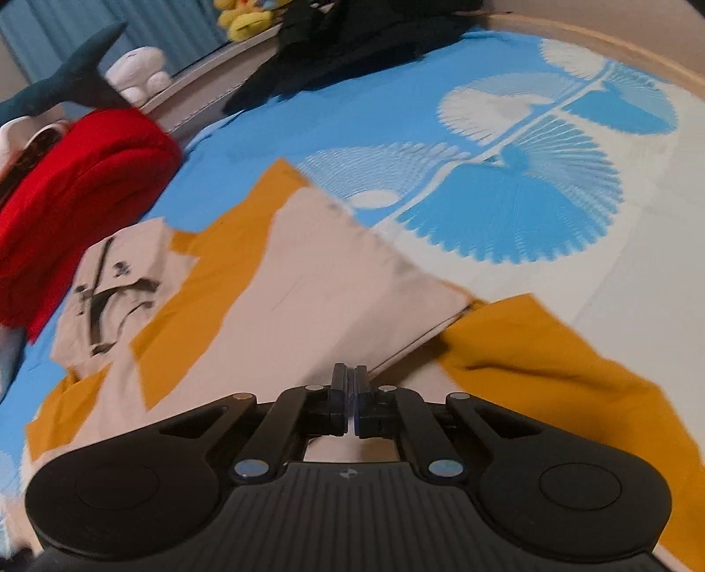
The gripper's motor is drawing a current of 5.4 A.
How far from the mustard sleeve located at column 551, row 374 is the sheet located at column 529, row 198, in mm? Reply in plain English.
Answer:
Straight line: 166 mm.
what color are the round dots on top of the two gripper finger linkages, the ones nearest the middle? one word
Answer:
Blue
Depth of point column 518, row 130 from the viewer, in mm? Reply in plain English.
Answer:
Point column 518, row 130 sits about 312 mm away.
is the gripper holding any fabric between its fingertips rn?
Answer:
No, nothing gripped
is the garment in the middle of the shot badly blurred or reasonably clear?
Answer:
Reasonably clear
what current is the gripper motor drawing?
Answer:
The gripper motor is drawing 5.4 A.
